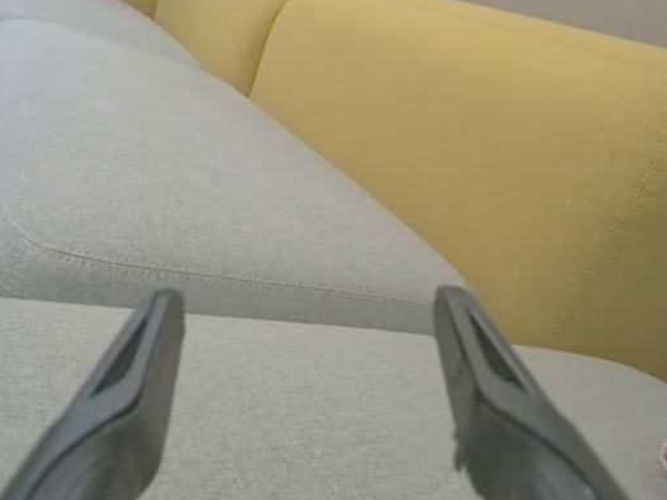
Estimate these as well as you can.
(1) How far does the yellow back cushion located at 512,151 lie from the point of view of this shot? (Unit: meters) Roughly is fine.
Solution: 0.83 m
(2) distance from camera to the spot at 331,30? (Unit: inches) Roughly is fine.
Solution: 51 in
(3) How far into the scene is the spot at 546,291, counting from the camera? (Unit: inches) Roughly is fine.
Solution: 30 in
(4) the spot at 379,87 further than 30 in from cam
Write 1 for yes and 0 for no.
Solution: 1
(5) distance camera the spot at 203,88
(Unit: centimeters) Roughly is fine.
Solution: 120 cm
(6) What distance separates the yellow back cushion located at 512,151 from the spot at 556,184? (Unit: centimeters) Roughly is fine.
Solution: 9 cm
